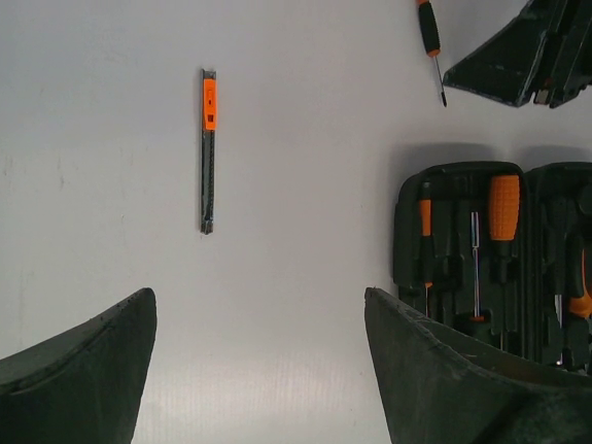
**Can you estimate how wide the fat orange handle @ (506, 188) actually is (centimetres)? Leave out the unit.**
2.7

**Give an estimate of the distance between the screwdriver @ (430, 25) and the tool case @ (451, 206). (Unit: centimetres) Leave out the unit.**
17.0

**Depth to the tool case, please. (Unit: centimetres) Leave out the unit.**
36.9

